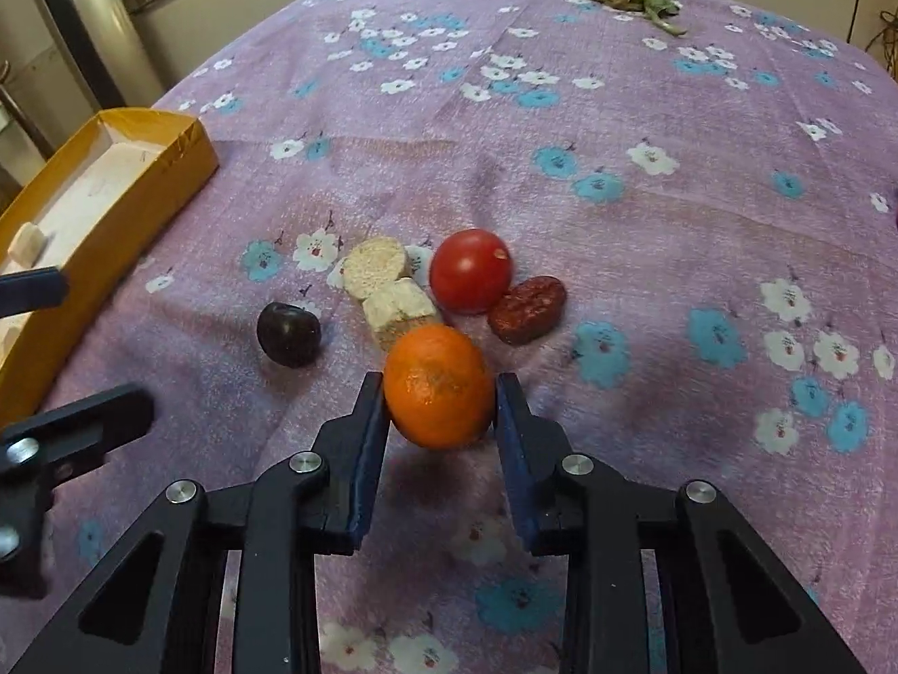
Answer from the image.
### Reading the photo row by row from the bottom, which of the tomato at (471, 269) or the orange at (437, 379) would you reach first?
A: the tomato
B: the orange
B: the orange

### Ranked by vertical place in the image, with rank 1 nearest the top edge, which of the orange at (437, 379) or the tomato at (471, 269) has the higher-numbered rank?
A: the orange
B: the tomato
A: the orange

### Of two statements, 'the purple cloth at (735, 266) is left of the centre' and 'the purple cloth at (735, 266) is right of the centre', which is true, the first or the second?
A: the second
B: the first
A: the second

